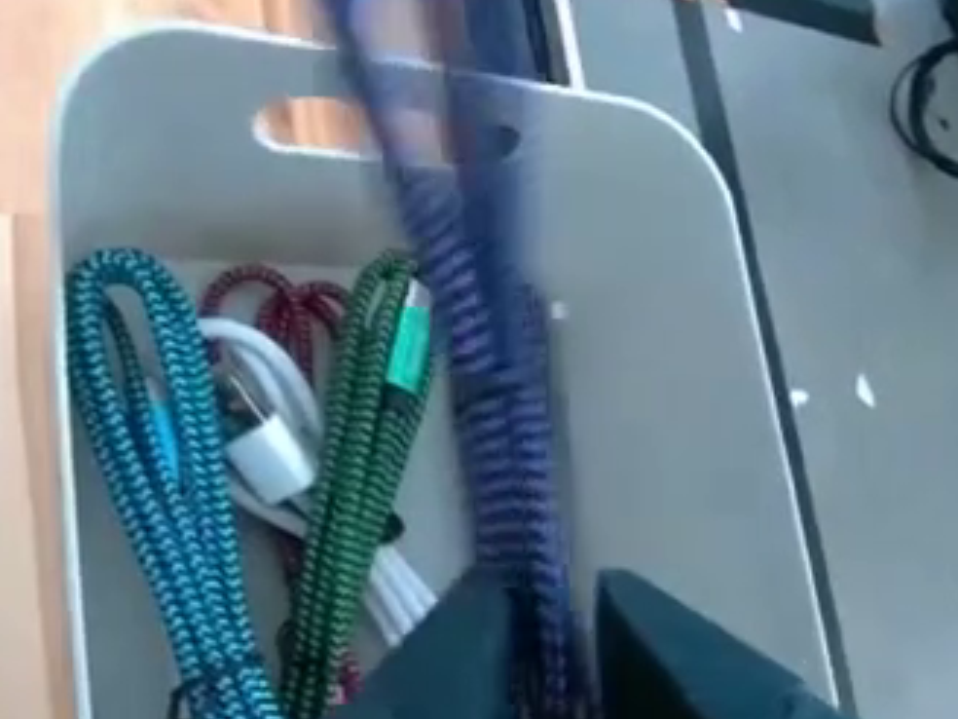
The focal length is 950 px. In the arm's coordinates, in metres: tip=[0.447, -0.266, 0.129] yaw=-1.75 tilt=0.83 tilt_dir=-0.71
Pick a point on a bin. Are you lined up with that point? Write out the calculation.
Bin: pixel (743, 349)
Going straight down, the gripper lands at: (268, 676)
Gap right in the image ~ 0.078 m
Gap up in the image ~ 0.066 m
Image right, in the arm's axes = (cos(yaw), sin(yaw)) = (cos(-1.75), sin(-1.75)) = (-0.178, -0.984)
Image up, in the arm's axes = (-sin(yaw), cos(yaw)) = (0.984, -0.178)
Move = gap right * image right + gap up * image up = 0.078 * (-0.178, -0.984) + 0.066 * (0.984, -0.178) = (0.051, -0.088) m
New position = tip + move = (0.447, -0.266) + (0.051, -0.088) = (0.498, -0.354) m
Length of the move = sqrt(0.051**2 + (-0.088)**2) = 0.102 m
Lined up (within 0.02 m)? 0.102 >= 0.02, so no
